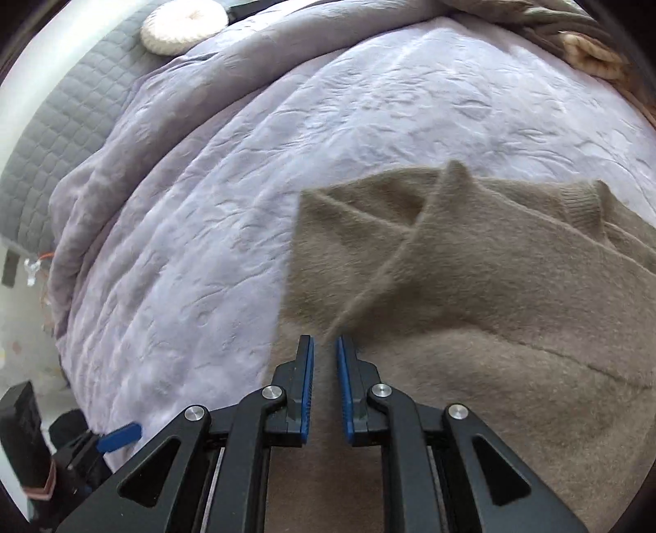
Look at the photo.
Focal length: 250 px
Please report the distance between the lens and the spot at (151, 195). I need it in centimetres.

approximately 23.1 centimetres

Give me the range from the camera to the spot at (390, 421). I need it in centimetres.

approximately 6.3 centimetres

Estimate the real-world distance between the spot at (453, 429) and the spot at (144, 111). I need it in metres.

approximately 0.427 metres

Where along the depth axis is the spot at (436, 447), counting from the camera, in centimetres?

approximately 6.2 centimetres

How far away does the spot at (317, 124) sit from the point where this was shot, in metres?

approximately 0.168 metres

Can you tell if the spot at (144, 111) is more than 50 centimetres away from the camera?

no

